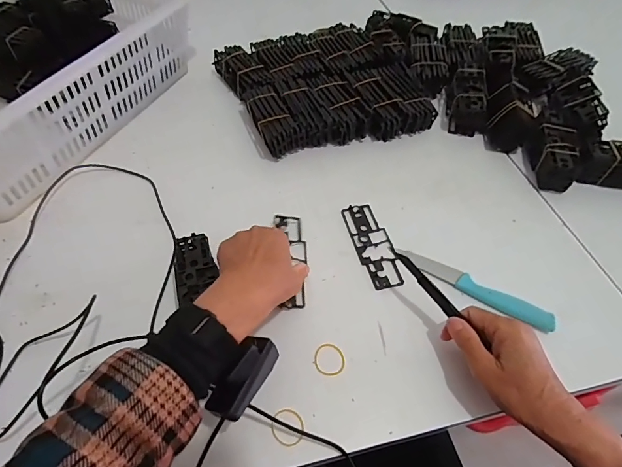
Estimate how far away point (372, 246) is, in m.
0.478
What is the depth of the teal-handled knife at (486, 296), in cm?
43.7
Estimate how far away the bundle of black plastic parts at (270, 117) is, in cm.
58.8
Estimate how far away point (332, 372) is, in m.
0.392
